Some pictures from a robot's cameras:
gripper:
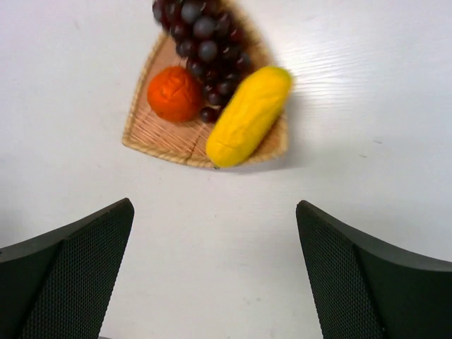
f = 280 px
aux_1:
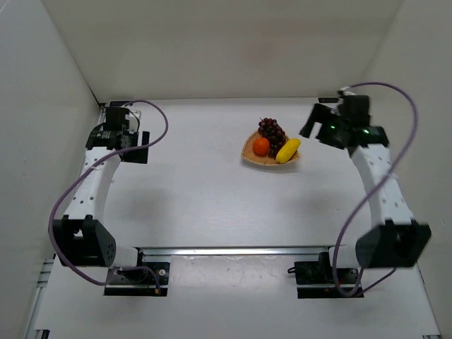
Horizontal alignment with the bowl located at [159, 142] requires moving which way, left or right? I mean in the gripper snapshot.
left

